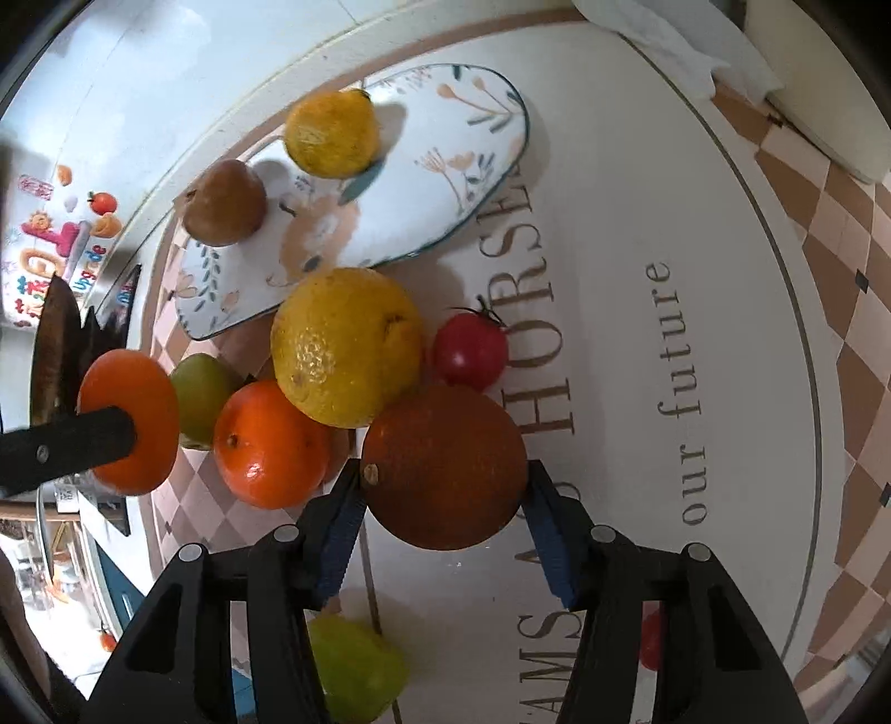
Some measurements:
proximity winner the oval patterned plate vs the darker orange fruit at (273, 453) = darker orange fruit
gripper opening for the reddish-brown fruit at (444, 456) (meters) = 0.050
the reddish-brown fruit at (444, 456) to the oval patterned plate at (453, 124) dist (meters) = 0.180
the yellow citrus at (348, 335) camera range (meters) = 0.105
sensor-to-reddish-brown fruit at (444, 456) distance (meters) = 0.093
